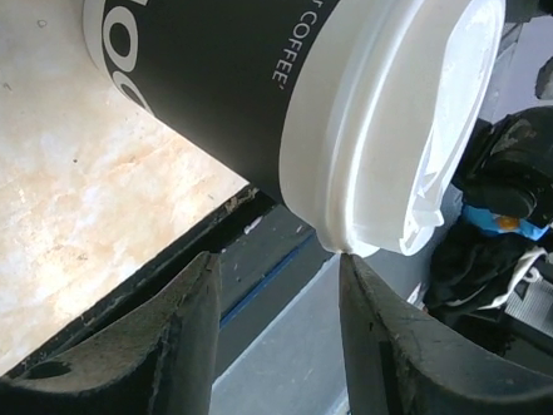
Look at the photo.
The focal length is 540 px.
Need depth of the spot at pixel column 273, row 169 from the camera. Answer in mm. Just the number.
140

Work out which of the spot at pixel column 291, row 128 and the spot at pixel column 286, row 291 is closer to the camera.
spot at pixel column 291, row 128

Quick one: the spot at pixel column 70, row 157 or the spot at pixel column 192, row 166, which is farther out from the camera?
spot at pixel column 192, row 166

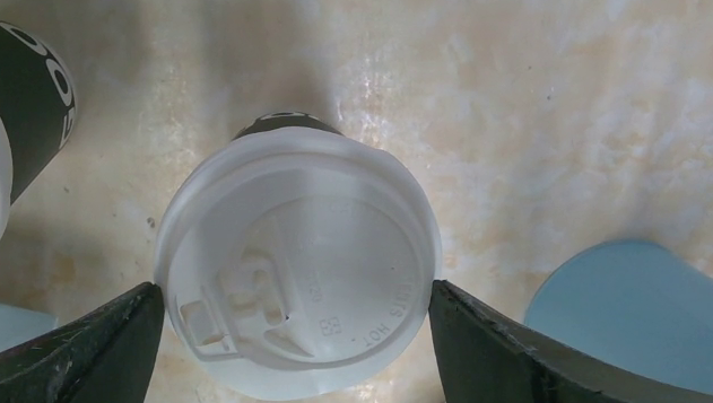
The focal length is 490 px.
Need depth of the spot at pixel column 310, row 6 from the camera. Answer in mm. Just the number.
224

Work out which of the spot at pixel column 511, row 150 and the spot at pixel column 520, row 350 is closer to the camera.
spot at pixel column 520, row 350

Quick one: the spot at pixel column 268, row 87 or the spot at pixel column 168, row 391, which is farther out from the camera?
spot at pixel column 168, row 391

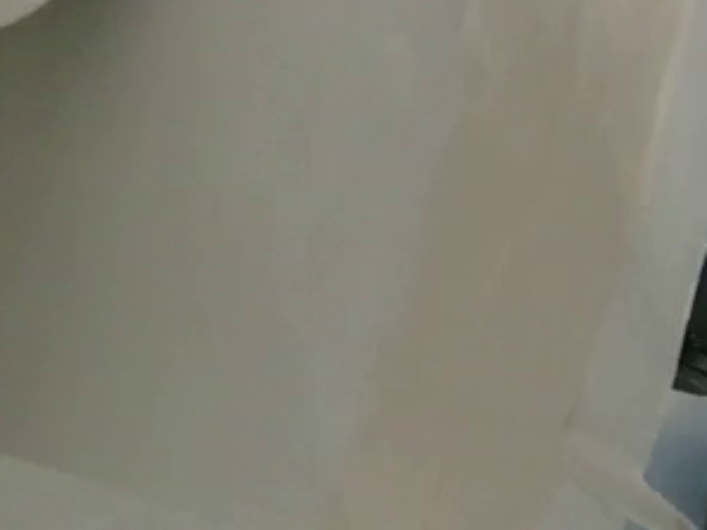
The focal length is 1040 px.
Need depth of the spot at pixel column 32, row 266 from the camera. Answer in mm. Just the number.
262

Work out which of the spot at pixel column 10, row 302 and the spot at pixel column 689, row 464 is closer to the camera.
spot at pixel column 10, row 302

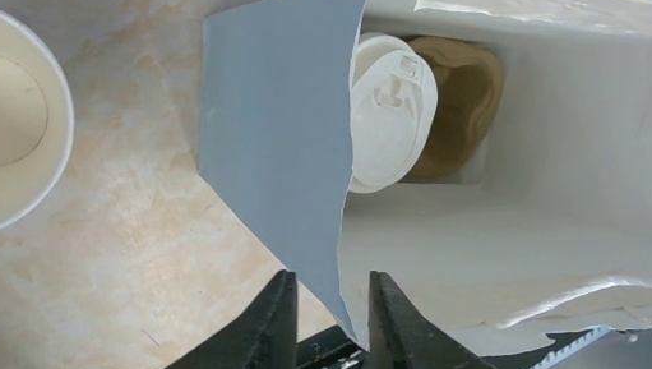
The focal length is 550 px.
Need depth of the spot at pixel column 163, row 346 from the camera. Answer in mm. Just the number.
417

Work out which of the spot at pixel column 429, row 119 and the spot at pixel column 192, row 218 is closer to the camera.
spot at pixel column 429, row 119

